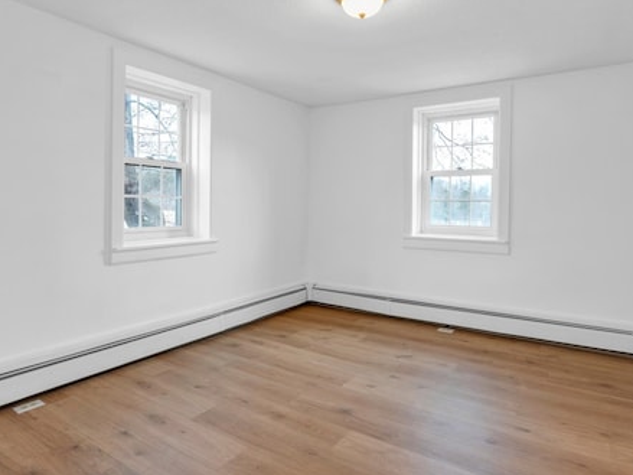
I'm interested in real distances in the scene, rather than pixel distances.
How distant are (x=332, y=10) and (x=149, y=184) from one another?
6.53 ft

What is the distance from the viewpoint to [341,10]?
8.26ft

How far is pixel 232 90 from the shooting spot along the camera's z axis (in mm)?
3991

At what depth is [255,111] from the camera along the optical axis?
4.29m

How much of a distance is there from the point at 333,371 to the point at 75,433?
1645 millimetres

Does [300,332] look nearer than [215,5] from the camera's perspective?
No

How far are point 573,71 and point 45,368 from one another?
4.63 m

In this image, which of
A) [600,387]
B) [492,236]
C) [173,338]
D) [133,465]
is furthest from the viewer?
[492,236]

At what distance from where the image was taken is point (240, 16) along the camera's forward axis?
8.55ft

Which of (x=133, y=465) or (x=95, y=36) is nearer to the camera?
(x=133, y=465)

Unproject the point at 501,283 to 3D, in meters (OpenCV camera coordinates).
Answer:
(1.74, 0.42, 4.03)

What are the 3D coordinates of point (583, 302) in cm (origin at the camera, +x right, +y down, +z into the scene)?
(229, 55, 369)

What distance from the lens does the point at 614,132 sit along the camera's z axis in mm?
3477

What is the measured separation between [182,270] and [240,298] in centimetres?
79

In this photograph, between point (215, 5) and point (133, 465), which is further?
point (215, 5)

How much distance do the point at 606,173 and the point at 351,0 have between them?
2692 millimetres

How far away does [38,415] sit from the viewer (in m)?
2.43

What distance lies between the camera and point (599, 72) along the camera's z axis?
3.50 m

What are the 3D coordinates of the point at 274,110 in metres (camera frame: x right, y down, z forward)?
(-0.47, -1.41, 4.56)

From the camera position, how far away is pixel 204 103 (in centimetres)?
374

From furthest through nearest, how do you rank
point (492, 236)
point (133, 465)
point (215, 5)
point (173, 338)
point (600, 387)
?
point (492, 236) → point (173, 338) → point (600, 387) → point (215, 5) → point (133, 465)

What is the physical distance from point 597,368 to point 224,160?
3.51 m

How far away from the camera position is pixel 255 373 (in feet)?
10.1
